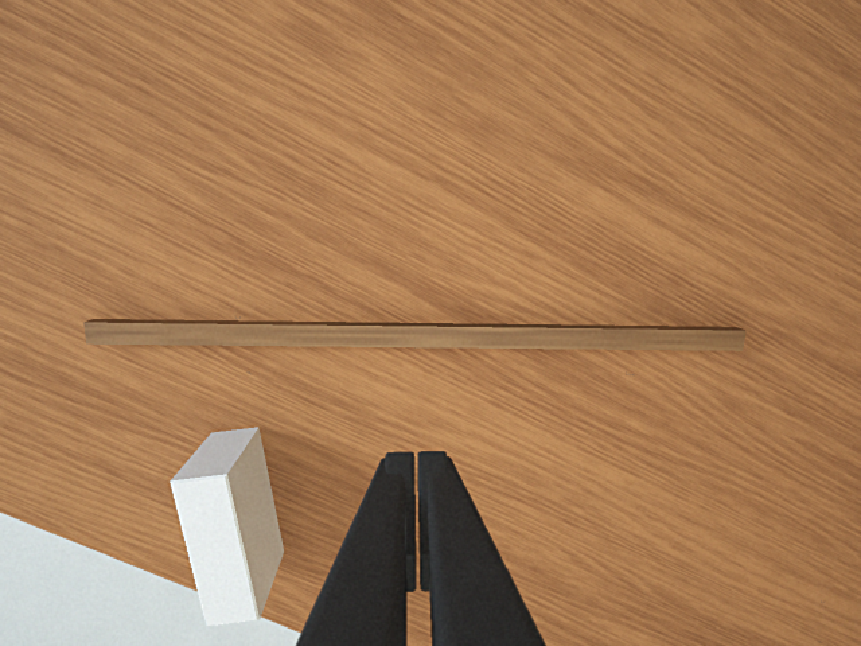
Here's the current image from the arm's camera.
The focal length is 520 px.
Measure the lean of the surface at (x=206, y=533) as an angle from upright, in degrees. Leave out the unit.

90

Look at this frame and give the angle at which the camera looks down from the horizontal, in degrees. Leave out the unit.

77

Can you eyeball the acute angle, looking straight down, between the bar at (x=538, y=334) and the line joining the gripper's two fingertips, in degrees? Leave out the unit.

2

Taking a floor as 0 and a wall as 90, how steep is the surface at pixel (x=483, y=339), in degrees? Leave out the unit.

0

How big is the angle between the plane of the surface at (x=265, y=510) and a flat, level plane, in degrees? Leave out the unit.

90

